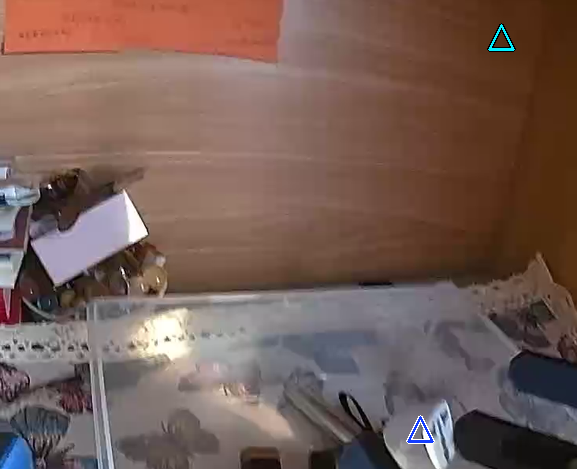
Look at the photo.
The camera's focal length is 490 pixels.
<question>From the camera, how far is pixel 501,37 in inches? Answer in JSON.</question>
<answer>{"estimate_in": 17.6}</answer>
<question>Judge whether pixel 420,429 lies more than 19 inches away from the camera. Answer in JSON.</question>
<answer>{"estimate": false}</answer>
